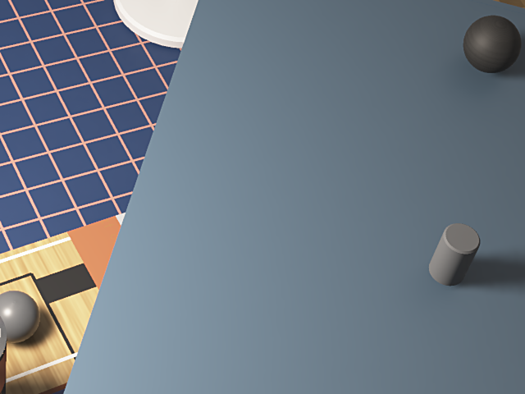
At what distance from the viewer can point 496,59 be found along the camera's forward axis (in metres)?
0.90

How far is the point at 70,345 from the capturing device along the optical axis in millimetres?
1015

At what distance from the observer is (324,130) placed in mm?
862

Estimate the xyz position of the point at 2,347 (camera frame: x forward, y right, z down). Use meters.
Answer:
(0.869, -0.172, 0.100)

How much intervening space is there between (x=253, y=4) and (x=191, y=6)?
33.5cm

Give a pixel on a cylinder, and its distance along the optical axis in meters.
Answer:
(454, 254), 0.774 meters

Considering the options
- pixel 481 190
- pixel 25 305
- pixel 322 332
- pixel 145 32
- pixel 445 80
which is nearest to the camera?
pixel 322 332

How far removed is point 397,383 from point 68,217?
42.6 centimetres

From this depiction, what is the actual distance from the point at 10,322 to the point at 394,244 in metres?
0.32

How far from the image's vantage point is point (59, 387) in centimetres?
99.1

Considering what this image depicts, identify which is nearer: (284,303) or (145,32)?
(284,303)

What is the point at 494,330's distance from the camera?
0.78 meters

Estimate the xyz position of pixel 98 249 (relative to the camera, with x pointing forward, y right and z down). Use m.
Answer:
(1.076, -0.135, 0.043)

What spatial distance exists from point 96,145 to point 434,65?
352 millimetres

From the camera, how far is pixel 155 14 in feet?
4.06

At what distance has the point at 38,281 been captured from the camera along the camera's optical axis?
1.05 meters

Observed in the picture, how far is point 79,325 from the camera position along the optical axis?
1028 mm

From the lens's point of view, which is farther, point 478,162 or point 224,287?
point 478,162
